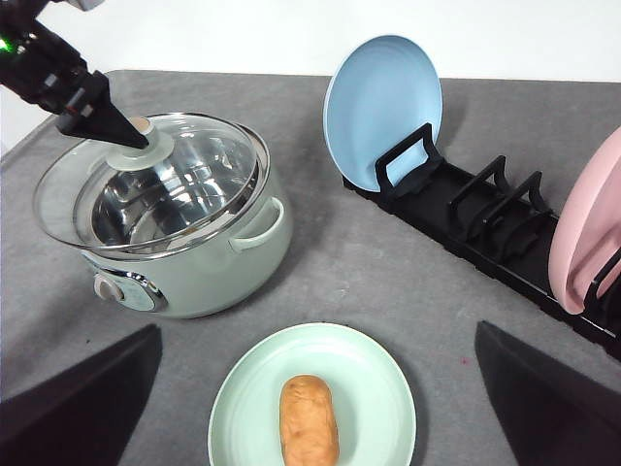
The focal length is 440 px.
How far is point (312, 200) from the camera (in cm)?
65.2
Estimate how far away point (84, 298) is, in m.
0.60
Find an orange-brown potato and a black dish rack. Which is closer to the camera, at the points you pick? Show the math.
Orange-brown potato: pixel (309, 434), depth ~ 38.7 cm
Black dish rack: pixel (467, 217), depth ~ 56.0 cm
Compare the depths: 38.7 < 56.0
Answer: orange-brown potato
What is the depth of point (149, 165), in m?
0.50
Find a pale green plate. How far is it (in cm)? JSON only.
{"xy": [372, 397], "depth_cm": 44.2}
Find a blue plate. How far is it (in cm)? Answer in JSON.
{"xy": [384, 92], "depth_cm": 59.5}
